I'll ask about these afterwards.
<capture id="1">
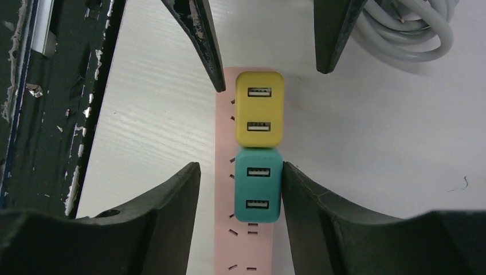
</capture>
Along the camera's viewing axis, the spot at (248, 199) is 13.4cm out.
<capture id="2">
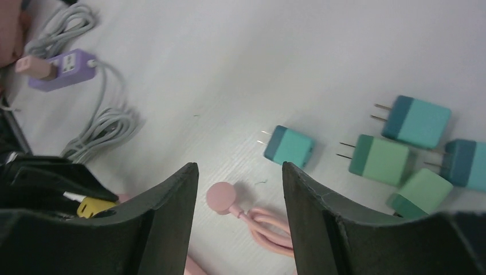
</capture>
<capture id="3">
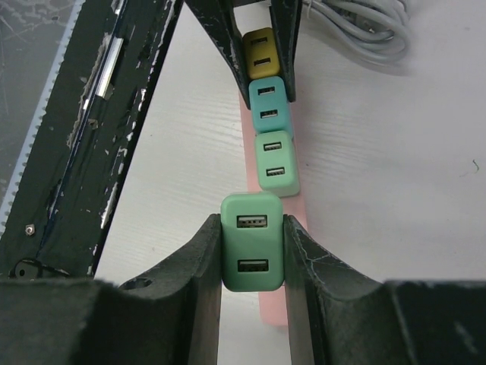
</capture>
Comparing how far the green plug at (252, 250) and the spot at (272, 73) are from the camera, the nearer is the green plug at (252, 250).
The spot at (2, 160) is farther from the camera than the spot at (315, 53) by 6.2cm.
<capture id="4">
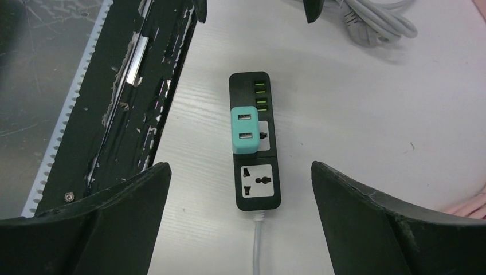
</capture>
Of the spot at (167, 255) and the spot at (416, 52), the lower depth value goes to the spot at (167, 255).
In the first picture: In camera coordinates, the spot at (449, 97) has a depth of 19.3cm.
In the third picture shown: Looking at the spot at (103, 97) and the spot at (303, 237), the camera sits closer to the spot at (303, 237).
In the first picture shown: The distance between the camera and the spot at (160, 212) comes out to 8.0cm.
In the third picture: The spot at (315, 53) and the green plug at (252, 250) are 24.2cm apart.
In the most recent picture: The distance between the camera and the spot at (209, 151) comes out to 30.4cm.
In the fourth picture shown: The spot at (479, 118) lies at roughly 31.0cm from the camera.
